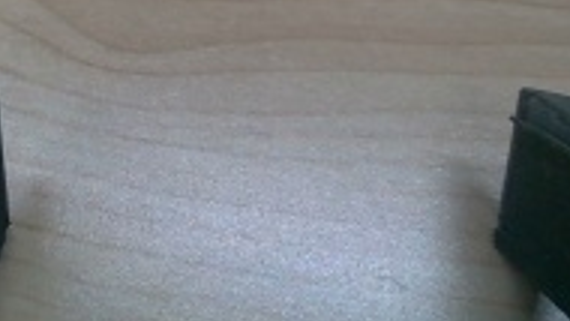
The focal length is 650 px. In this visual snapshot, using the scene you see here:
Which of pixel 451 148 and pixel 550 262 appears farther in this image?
pixel 451 148

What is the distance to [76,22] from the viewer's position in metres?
0.119

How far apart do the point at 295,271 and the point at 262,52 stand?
0.133 ft

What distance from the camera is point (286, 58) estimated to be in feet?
0.396

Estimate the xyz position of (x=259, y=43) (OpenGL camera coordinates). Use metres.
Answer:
(-0.005, 0.022, -0.121)

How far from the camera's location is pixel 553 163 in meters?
0.082

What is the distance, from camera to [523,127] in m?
0.086

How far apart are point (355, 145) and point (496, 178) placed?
24 millimetres

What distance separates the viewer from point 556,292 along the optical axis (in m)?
0.086

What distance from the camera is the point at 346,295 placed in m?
0.106

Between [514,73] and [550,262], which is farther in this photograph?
[514,73]

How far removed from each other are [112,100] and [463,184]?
0.203ft

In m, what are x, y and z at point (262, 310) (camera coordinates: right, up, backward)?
(-0.004, -0.023, -0.103)

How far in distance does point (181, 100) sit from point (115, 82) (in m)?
0.013

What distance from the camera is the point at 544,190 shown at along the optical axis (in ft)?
0.277

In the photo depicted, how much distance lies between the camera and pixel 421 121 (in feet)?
0.388

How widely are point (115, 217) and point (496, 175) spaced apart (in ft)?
0.209

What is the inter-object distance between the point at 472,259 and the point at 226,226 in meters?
0.039

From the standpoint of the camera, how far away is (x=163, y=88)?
0.380 ft

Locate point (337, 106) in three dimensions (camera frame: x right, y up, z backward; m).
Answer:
(0.009, 0.010, -0.118)
